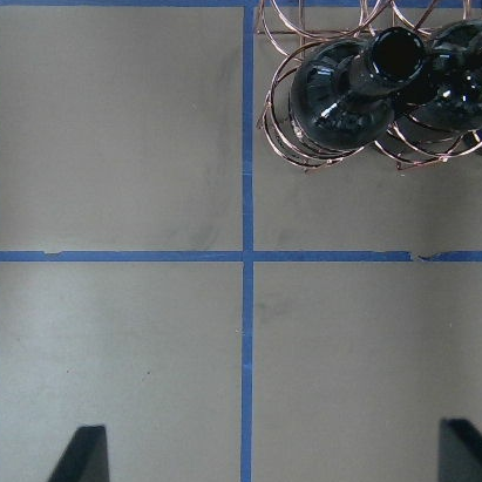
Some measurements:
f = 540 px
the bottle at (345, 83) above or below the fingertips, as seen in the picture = above
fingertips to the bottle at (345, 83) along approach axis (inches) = 6.8
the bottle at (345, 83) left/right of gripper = right
